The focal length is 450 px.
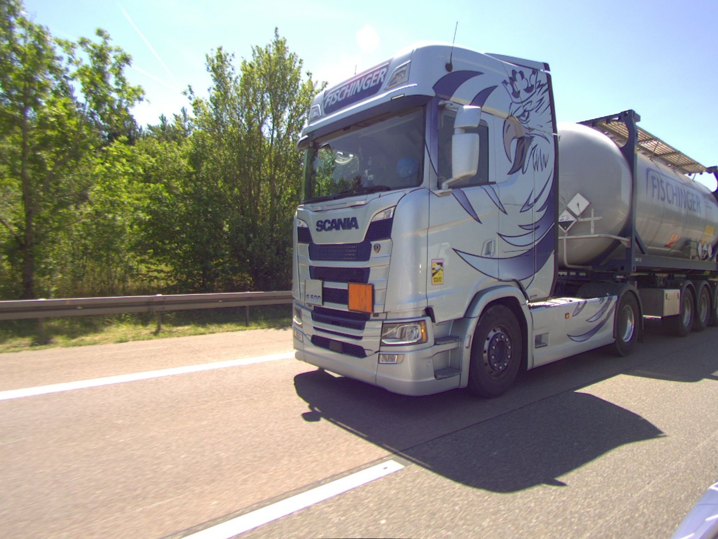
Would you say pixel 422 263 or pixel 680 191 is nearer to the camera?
pixel 422 263

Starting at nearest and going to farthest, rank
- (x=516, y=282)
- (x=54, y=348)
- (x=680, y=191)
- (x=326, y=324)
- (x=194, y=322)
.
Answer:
1. (x=516, y=282)
2. (x=326, y=324)
3. (x=54, y=348)
4. (x=680, y=191)
5. (x=194, y=322)

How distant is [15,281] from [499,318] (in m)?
11.0

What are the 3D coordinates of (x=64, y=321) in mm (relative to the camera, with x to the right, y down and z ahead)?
(-6886, 1168, 10563)

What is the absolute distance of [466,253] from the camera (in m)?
4.62

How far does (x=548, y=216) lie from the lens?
560cm

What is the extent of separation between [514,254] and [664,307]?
536 centimetres

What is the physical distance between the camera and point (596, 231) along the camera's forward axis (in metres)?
7.28

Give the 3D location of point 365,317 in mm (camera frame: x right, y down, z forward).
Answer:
(89, 564, 5407)

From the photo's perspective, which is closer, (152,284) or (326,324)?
(326,324)

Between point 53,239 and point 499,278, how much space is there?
11.4 m

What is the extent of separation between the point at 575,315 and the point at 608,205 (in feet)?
7.61

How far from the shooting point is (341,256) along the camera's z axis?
5.74 meters

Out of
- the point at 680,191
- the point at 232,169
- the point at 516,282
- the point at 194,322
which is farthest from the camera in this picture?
the point at 232,169

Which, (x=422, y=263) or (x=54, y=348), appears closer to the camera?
(x=422, y=263)

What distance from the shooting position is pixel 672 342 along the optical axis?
8.36m

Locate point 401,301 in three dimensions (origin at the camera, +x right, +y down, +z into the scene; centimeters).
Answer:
(46, 34, 486)

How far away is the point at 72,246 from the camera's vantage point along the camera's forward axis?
42.2 ft

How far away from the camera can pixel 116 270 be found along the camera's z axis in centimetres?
1351

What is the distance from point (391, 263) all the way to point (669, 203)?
21.6 ft

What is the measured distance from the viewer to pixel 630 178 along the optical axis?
23.6 ft

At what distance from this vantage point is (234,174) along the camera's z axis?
14.0 metres

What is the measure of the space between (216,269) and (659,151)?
38.3 ft
